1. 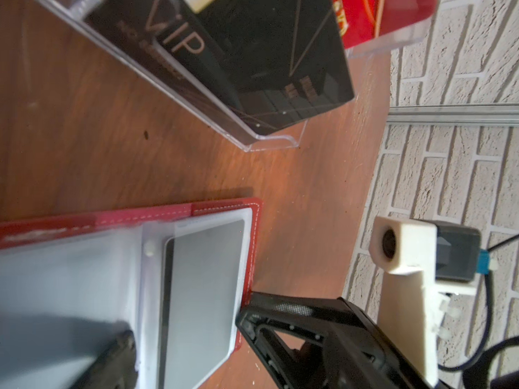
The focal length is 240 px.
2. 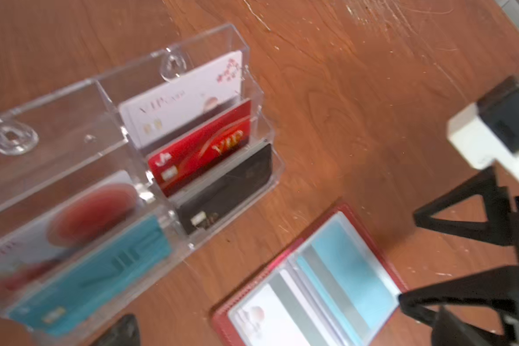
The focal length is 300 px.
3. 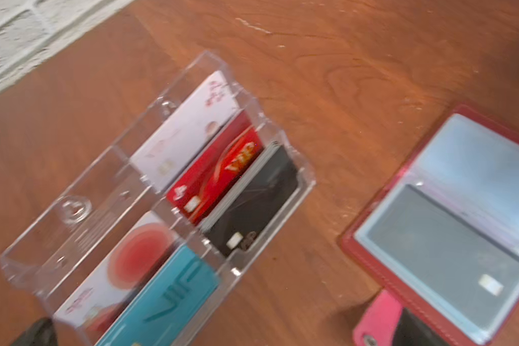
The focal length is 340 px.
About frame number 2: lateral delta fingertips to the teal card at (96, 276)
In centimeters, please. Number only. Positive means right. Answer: -12.0
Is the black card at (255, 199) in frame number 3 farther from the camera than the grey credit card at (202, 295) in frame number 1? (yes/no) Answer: yes
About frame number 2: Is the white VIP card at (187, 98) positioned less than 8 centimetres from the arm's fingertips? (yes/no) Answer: no
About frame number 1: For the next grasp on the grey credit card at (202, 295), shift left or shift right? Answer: left
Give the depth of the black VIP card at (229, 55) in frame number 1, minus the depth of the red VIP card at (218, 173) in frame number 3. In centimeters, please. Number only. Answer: -19.3
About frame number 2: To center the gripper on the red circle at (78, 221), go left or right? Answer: left
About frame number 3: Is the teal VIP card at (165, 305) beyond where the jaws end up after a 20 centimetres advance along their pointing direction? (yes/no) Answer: no
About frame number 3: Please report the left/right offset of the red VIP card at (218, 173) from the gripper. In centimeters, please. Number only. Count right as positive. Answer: -0.4
